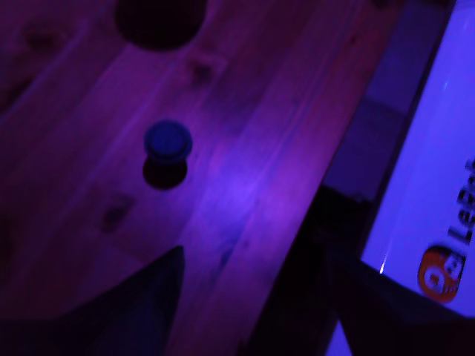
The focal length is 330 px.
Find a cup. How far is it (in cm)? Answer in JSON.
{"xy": [159, 22], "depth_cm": 32.9}
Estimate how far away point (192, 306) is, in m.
0.26
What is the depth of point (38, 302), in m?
0.25
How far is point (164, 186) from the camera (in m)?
0.29
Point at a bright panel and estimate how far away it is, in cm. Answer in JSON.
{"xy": [430, 186], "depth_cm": 30.8}
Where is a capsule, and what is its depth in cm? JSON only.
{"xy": [168, 142], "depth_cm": 25.4}
